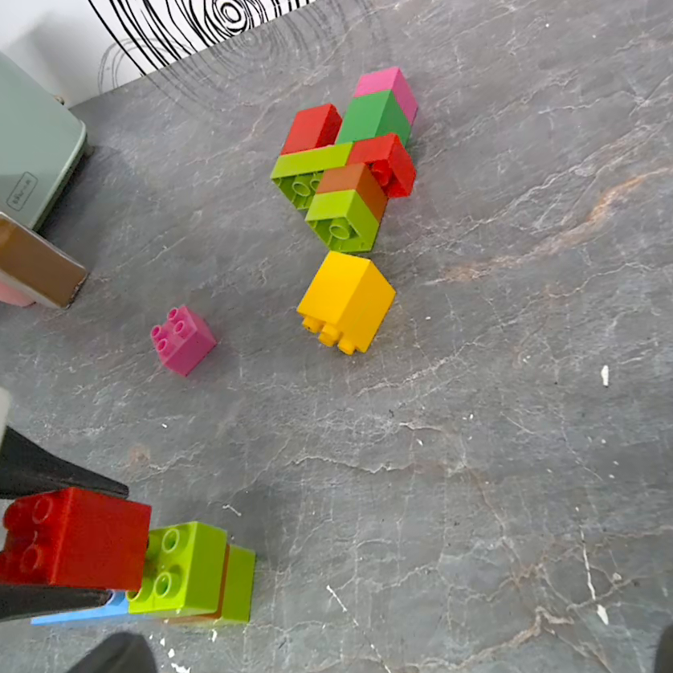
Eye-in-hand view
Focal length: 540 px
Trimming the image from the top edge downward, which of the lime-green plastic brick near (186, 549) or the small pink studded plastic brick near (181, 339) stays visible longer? The lime-green plastic brick.
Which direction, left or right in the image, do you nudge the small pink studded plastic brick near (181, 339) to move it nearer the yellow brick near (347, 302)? Right.
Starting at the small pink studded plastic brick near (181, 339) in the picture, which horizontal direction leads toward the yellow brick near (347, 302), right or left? Right.
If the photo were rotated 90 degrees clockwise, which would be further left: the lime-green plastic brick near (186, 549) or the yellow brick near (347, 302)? The lime-green plastic brick.
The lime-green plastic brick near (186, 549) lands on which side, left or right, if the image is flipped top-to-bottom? Left.
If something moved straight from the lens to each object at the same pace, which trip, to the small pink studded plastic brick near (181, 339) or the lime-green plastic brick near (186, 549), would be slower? The small pink studded plastic brick.
